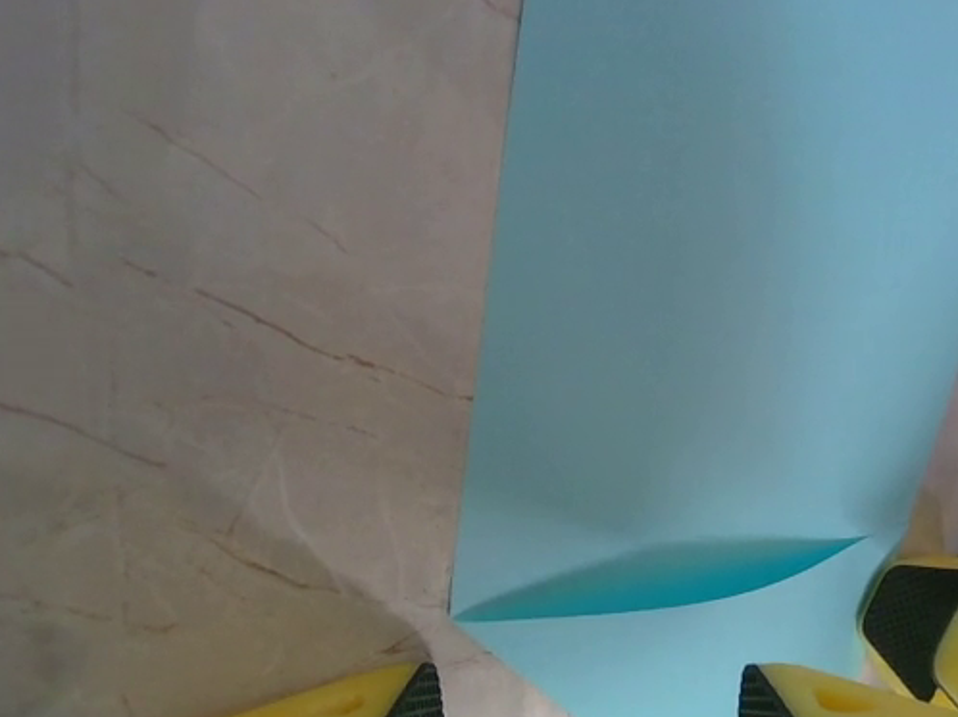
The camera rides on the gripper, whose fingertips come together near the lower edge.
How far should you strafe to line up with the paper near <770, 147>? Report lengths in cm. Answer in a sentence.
To be in line with the paper near <770, 147>, the fingertips should slide 2.2 cm right.
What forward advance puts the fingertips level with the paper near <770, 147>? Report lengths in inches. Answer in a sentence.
The gripper's remaining advance to be level with the paper near <770, 147> is 1.2 in.
